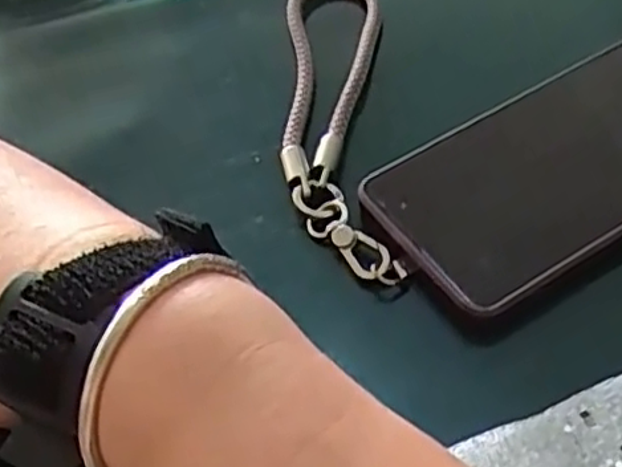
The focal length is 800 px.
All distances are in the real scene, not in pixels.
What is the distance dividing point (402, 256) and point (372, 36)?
0.132 metres

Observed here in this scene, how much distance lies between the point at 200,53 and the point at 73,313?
0.216 m

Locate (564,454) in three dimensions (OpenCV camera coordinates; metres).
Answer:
(0.078, 0.068, 0.239)

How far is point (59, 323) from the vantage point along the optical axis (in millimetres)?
190

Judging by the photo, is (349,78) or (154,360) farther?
(349,78)

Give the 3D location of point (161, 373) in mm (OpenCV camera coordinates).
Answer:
(-33, 31, 177)

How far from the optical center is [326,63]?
0.360 m

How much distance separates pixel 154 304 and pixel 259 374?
3.0 cm

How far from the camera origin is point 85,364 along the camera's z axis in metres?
0.183

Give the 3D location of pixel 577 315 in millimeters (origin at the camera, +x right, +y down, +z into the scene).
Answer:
(100, 30, 292)

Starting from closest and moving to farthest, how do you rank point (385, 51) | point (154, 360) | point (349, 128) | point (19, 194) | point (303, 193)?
point (154, 360) → point (19, 194) → point (303, 193) → point (349, 128) → point (385, 51)

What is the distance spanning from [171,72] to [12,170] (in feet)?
0.476

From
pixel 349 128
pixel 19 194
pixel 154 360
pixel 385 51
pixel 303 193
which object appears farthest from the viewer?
pixel 385 51

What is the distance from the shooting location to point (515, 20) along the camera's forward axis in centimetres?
42.3

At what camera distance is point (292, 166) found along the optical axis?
12.64 inches

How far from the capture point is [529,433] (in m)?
0.245

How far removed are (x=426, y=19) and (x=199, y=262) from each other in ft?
0.821

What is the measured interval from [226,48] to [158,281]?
0.216 m

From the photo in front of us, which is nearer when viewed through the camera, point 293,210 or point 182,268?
point 182,268

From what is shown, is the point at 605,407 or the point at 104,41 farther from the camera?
the point at 104,41

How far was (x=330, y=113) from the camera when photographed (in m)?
0.338

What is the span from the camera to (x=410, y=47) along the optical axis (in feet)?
1.298

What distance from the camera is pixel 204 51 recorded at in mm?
381
